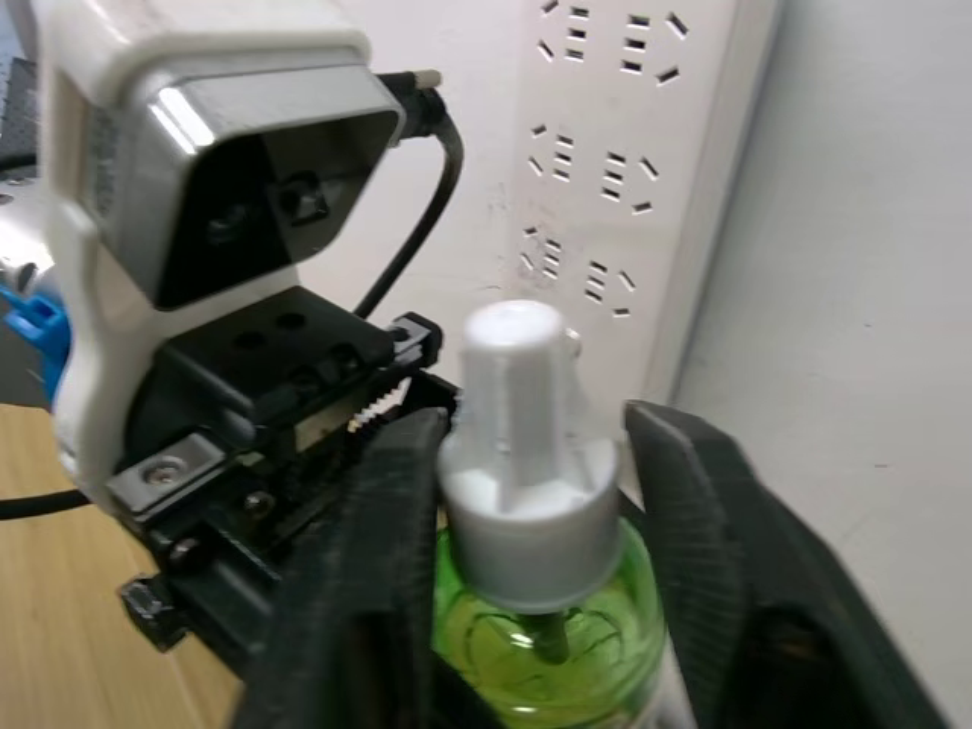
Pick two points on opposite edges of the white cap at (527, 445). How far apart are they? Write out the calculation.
Physical size ≈ 4.6 cm
Edge pixels: (522, 300), (533, 612)
Size in pixels = √((533 - 522)² + (612 - 300)²) = 312 px
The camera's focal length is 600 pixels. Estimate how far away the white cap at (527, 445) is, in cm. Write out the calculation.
Distance = focal length · physical size / size in pixels = 600 · 4.6 / 312 = 8.8 cm
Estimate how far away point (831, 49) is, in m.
0.206
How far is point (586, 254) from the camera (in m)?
0.280
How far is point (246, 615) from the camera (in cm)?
9.5
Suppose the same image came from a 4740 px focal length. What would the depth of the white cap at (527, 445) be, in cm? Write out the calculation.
Distance = focal length · physical size / size in pixels = 4740 · 4.6 / 312 = 69.9 cm
